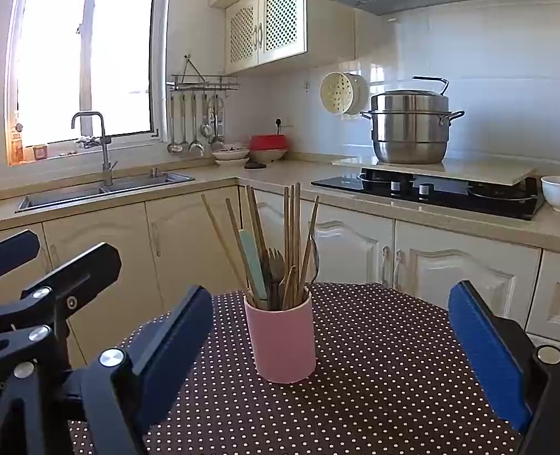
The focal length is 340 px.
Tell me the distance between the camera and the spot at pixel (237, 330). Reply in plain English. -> That's 53 centimeters.
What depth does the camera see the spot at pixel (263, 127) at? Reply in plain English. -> Somewhere near 214 centimeters.
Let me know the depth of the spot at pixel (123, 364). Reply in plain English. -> 8 centimeters, roughly.
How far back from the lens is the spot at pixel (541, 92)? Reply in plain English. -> About 88 centimeters from the camera.
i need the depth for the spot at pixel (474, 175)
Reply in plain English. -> Around 81 centimeters.
